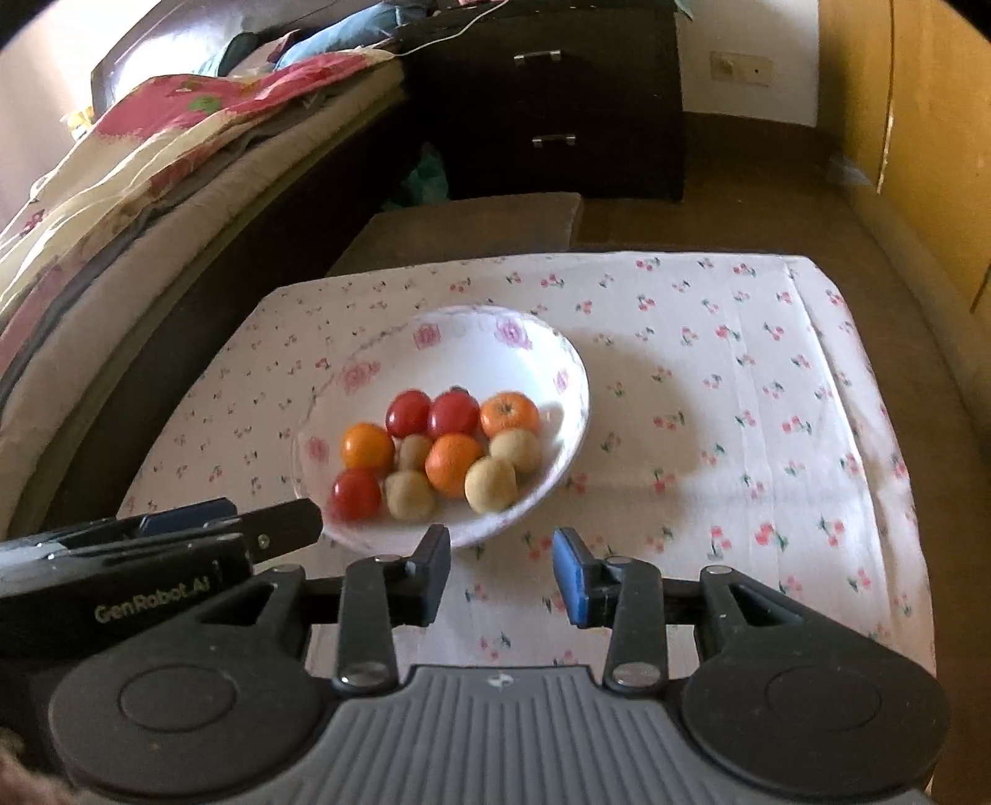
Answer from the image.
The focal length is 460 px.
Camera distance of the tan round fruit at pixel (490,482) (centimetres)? 22.4
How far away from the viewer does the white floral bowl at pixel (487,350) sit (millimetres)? 318
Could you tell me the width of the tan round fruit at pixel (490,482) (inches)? 1.0
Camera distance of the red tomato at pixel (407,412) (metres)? 0.275
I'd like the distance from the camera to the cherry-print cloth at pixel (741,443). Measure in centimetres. 24.4
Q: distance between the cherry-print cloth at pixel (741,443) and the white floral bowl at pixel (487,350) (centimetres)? 17.9
